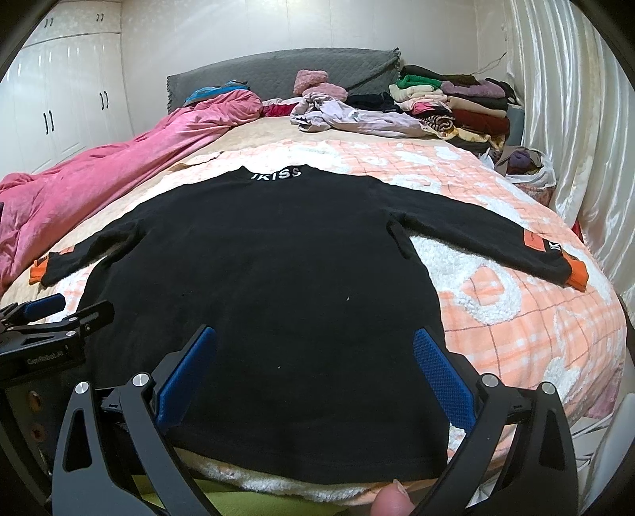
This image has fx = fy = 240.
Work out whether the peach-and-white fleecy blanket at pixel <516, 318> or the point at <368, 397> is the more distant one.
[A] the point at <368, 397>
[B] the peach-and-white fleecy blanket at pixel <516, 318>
B

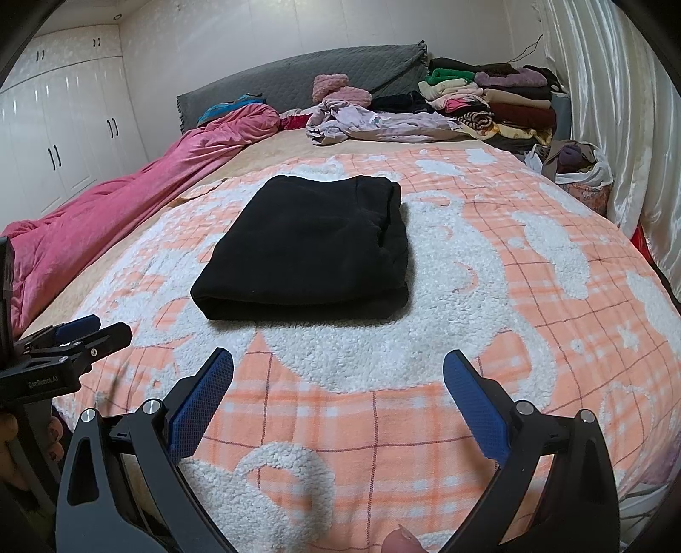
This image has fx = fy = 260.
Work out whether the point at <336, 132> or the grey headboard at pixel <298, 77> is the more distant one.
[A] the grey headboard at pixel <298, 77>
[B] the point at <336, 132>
A

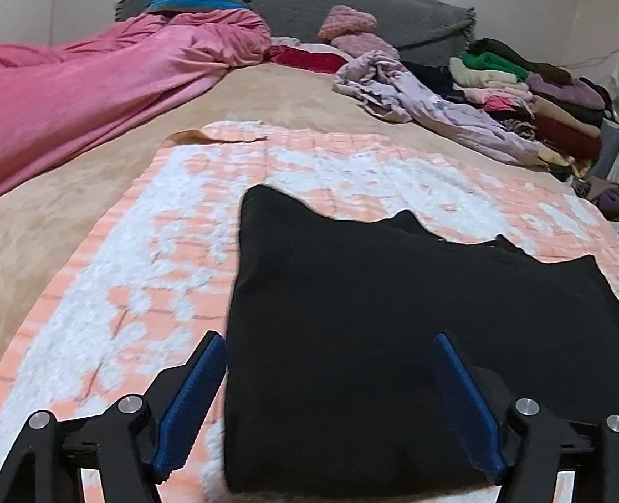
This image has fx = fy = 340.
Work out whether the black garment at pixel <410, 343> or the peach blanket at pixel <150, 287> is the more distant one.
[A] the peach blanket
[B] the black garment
A

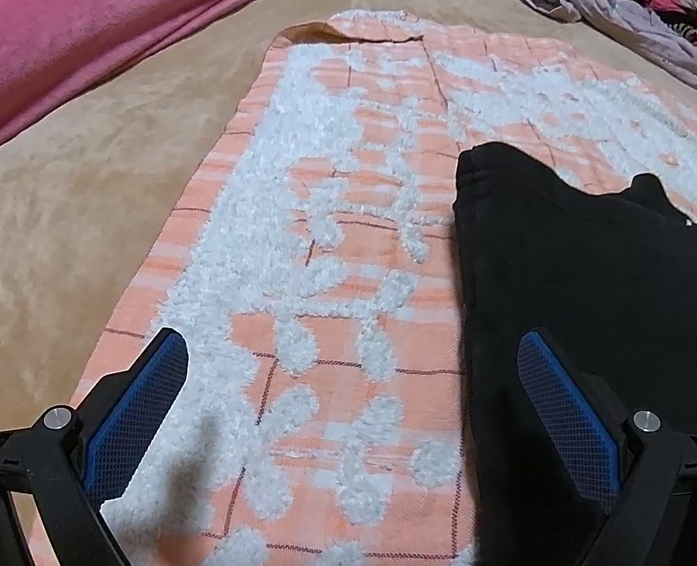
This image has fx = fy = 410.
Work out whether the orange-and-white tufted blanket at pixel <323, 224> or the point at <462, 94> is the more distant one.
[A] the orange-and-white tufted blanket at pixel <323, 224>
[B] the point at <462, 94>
B

